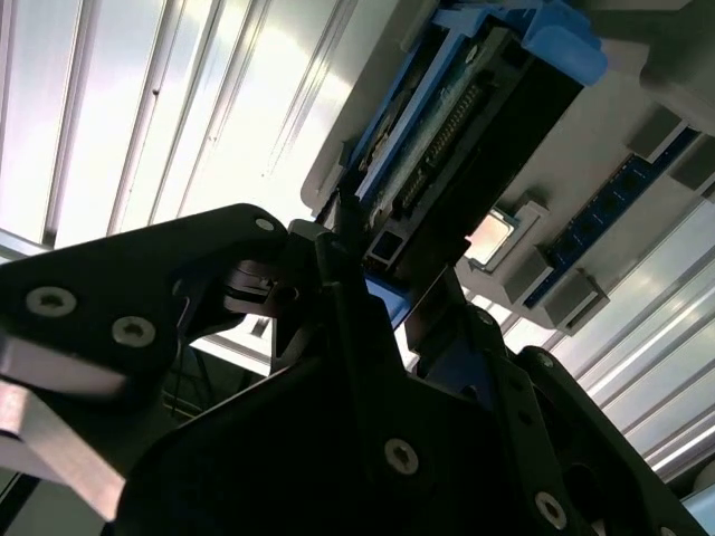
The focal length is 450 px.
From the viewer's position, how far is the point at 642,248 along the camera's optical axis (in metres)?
0.28

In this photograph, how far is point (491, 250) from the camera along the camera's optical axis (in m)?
0.28

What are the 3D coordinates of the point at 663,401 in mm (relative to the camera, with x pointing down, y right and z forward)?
(112, 254, 362)

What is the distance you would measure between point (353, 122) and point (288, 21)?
0.06 m

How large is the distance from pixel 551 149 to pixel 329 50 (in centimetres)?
13.6

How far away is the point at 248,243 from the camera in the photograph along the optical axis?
0.10m

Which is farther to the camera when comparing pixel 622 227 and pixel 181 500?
pixel 622 227

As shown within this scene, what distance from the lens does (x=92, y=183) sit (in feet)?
0.94

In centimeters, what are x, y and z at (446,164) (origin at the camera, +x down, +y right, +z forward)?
(-2.4, 2.2, 10.7)

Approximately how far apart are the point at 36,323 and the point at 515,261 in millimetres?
272

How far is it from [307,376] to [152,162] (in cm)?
24.5

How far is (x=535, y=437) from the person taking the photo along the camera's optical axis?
0.262ft

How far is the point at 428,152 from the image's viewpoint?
0.11 metres

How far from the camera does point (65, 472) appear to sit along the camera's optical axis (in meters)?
0.07

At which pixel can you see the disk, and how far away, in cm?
[480, 101], 10.0 cm

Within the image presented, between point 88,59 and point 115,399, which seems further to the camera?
point 88,59

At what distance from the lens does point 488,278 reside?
0.29 meters

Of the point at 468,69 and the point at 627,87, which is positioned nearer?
the point at 468,69
